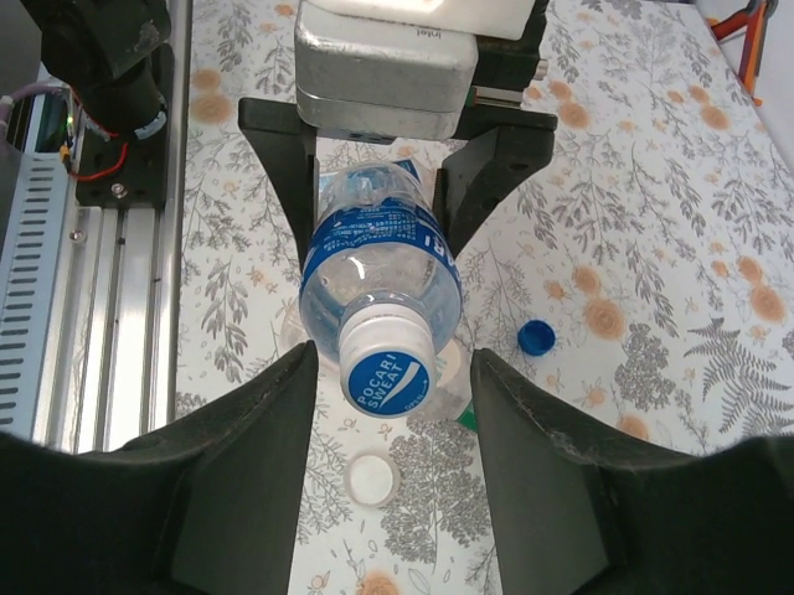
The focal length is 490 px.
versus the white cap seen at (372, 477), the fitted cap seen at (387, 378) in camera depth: closer
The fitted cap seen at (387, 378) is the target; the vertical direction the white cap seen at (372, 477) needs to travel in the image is up.
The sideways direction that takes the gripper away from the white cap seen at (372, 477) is right.
